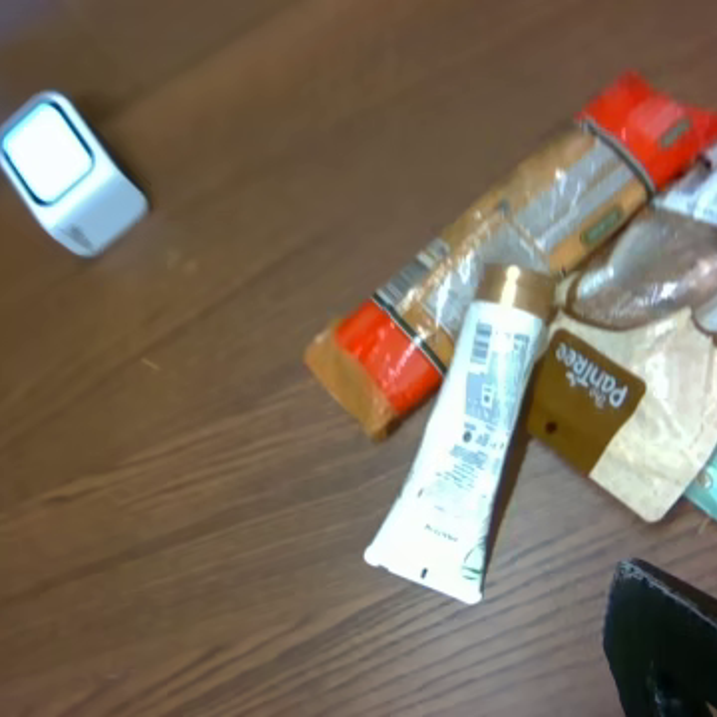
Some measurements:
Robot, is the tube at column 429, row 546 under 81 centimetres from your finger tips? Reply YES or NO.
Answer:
YES.
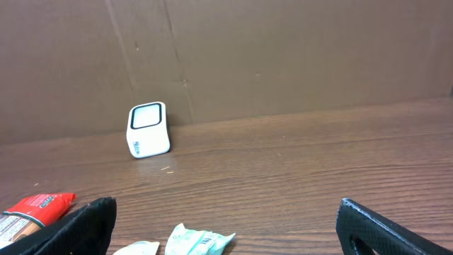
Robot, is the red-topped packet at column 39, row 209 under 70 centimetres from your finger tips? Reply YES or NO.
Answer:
YES.
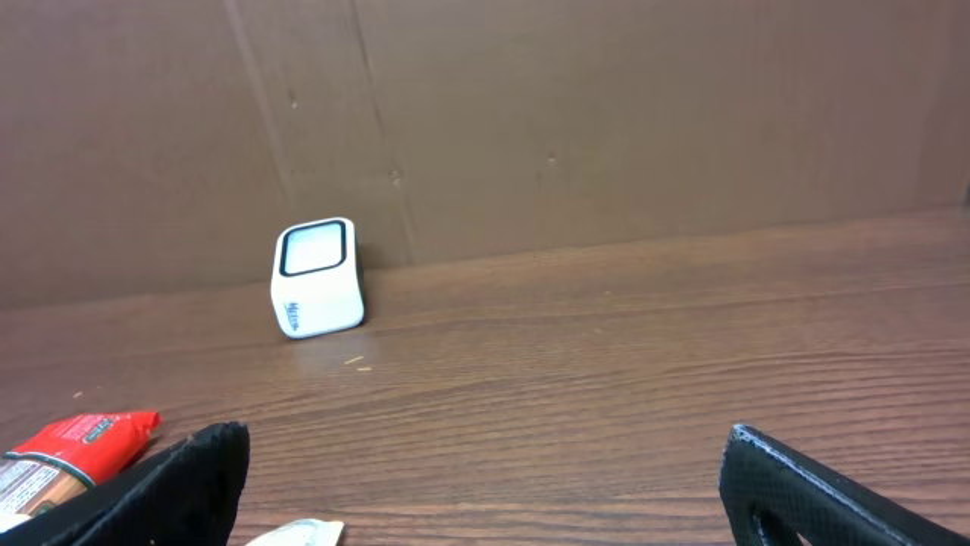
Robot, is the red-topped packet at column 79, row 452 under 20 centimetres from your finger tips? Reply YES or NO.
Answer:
NO.
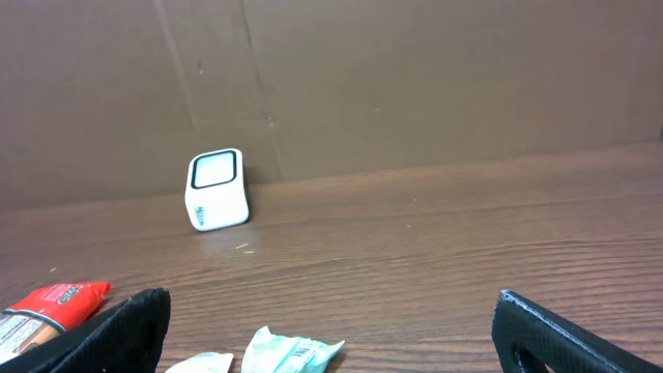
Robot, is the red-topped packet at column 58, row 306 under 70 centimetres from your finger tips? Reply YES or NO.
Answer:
YES.
